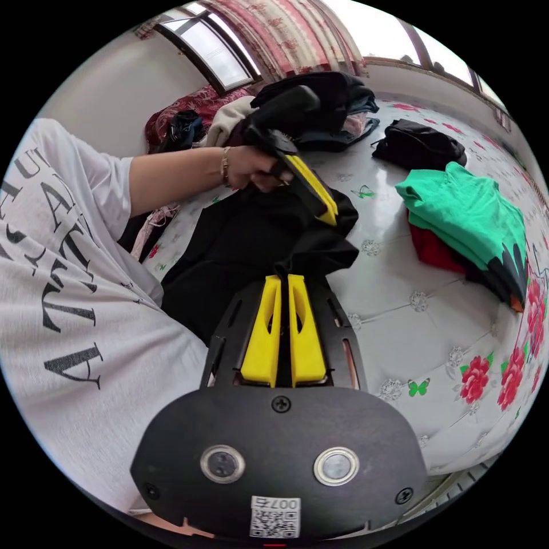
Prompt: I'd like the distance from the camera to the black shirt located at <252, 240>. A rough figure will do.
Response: Around 35cm

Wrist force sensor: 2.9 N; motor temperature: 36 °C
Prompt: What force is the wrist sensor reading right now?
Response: 2.9 N

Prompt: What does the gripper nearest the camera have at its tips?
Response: Black fabric

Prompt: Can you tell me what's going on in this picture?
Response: A person in a white T-shirt with black lettering is handling black fabric with black and yellow grippers over a flower-patterned surface, with piles of clothes nearby.

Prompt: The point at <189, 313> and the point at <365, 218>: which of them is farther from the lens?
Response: The point at <189, 313>

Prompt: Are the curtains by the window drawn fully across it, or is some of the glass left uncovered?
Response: Some of the window glass is left uncovered.

